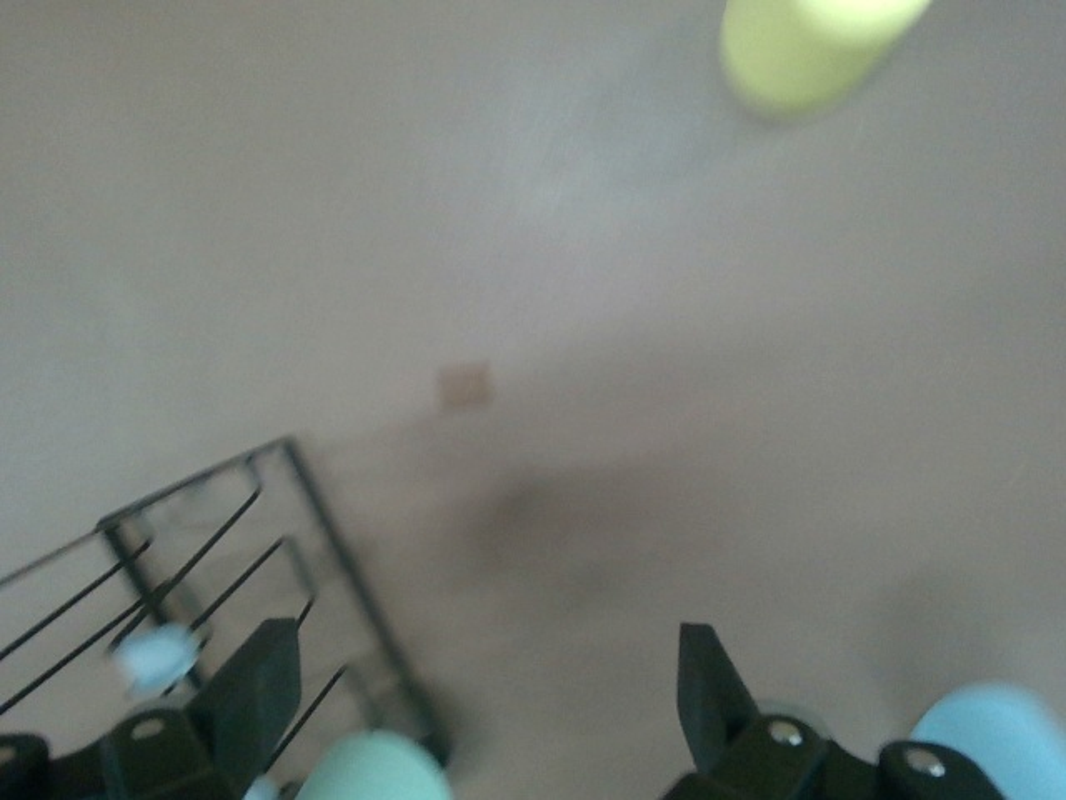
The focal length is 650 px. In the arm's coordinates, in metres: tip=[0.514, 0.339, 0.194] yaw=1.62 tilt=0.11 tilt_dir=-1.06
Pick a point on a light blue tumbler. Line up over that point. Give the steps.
Light blue tumbler: pixel (996, 732)
Where the gripper would land: (549, 450)
Error right in the image ≈ 0.239 m
Error up in the image ≈ -0.147 m
Image right, in the arm's axes = (cos(yaw), sin(yaw)) = (cos(1.62), sin(1.62)) = (-0.049, 0.999)
Image up, in the arm's axes = (-sin(yaw), cos(yaw)) = (-0.999, -0.049)
Move = error right × image right + error up × image up = 0.239 × (-0.049, 0.999) + (-0.147) × (-0.999, -0.049) = (0.135, 0.246) m
Goal = tip + move = (0.514, 0.339) + (0.135, 0.246) = (0.649, 0.585) m
Distance to move = √(0.135² + 0.246²) = 0.281 m
Lined up before moving (within 0.02 m)? 0.281 ≥ 0.02, so no
